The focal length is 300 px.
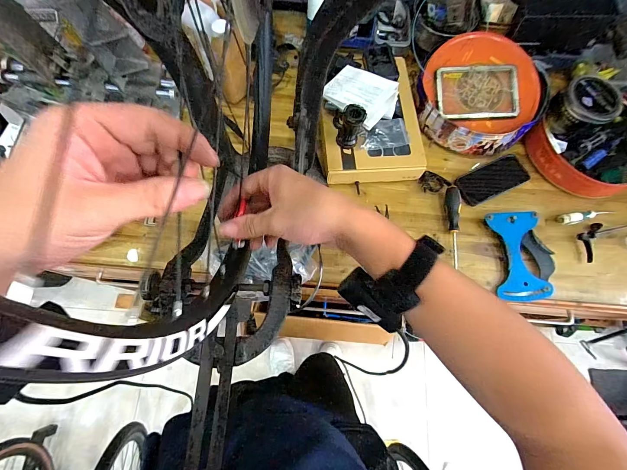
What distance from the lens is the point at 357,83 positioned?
26.55 inches

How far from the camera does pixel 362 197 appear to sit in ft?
2.317

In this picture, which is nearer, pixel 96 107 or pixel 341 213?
pixel 96 107

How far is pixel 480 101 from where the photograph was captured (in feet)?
2.355

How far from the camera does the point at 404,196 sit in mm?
717

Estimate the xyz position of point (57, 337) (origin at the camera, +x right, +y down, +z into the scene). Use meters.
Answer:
(-0.063, 0.025, 0.075)

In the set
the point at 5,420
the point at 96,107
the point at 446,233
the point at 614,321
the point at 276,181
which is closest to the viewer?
the point at 96,107

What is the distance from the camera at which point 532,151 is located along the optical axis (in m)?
0.738

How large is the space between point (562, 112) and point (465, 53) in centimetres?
27.0

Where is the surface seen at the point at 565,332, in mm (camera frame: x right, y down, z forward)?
(1093, 422, 1316)

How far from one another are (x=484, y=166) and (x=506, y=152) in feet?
0.311

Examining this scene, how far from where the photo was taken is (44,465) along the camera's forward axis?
3.673ft

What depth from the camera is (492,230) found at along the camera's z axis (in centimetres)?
67.9

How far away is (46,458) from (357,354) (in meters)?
1.227

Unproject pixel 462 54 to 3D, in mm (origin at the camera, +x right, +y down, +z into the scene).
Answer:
(359, -436, 732)

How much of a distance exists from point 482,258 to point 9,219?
2.454 ft

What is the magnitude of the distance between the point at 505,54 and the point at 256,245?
78.3 centimetres

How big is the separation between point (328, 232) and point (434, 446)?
1422 millimetres

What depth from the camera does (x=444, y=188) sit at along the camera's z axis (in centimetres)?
70.8

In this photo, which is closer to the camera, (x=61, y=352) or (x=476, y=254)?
(x=61, y=352)

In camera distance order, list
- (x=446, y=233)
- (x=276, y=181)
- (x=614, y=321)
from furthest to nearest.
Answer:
(x=614, y=321)
(x=446, y=233)
(x=276, y=181)

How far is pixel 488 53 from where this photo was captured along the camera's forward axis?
727 mm
